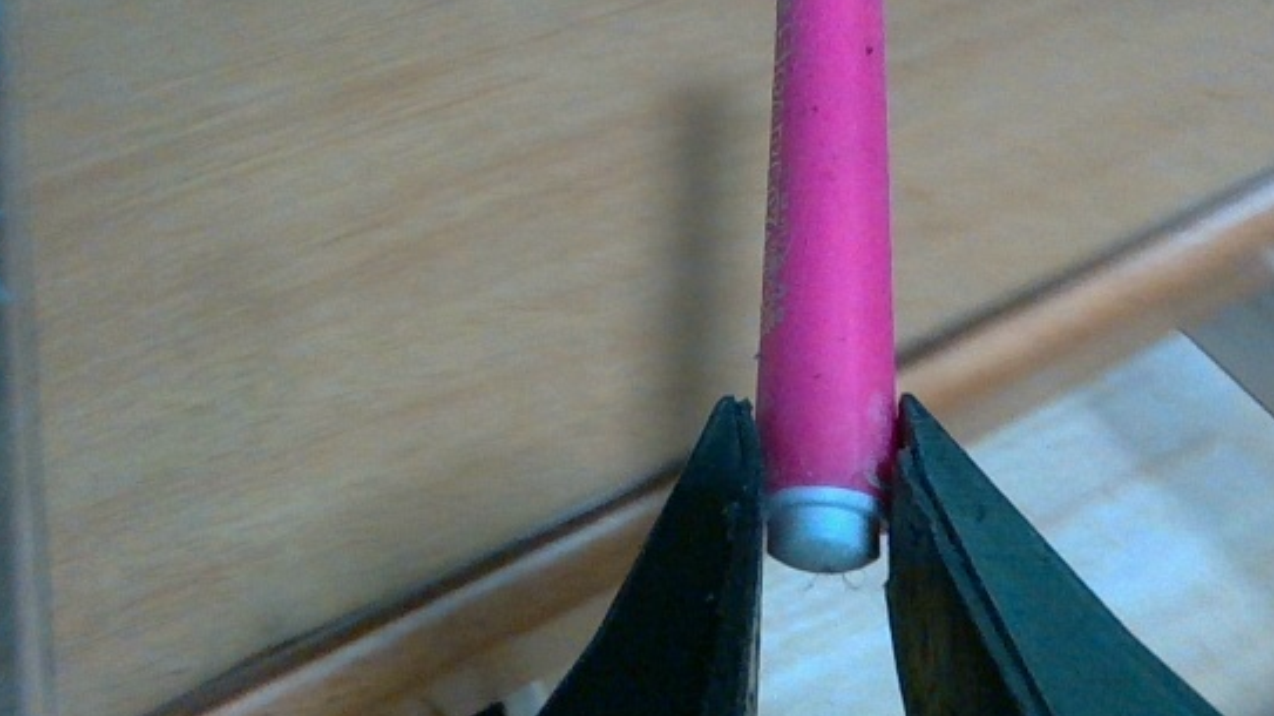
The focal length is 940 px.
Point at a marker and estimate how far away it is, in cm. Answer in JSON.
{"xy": [829, 172], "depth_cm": 11.4}
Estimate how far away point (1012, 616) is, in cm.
7.1
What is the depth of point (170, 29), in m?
0.282
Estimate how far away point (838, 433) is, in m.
0.096
